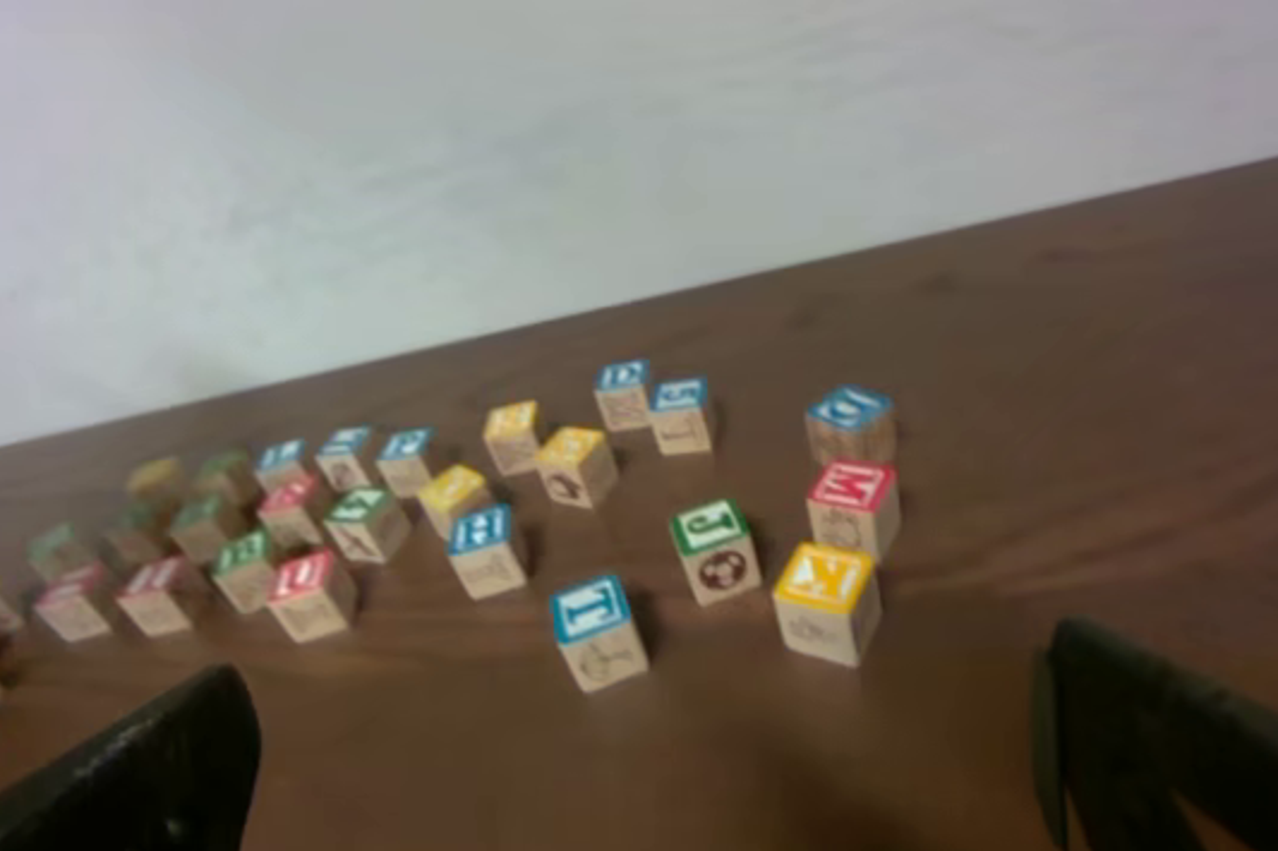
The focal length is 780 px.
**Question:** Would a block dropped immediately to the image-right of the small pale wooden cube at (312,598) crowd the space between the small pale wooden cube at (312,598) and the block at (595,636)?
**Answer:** Yes

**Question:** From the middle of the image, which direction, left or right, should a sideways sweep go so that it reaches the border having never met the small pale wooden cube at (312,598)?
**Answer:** Right

